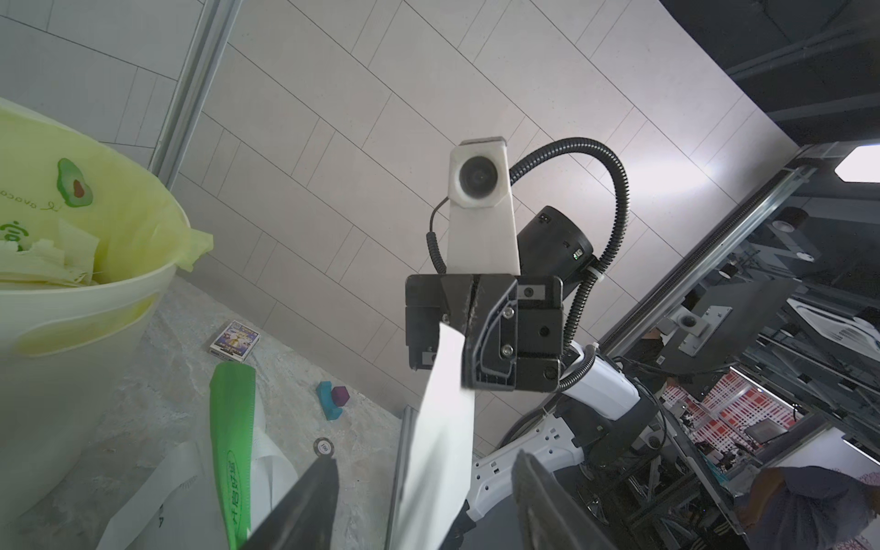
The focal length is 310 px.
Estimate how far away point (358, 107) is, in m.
0.596
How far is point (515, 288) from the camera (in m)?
0.190
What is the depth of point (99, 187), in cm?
32.3
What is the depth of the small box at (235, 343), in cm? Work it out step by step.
Physical span ≈ 6.4 cm
Endpoints: (221, 333), (249, 352)
Apparent span = √((249 - 221)² + (352 - 333)²) = 34 px
Distance = focal length · physical span / apparent span = 310 · 6.4 / 34 = 58.4 cm
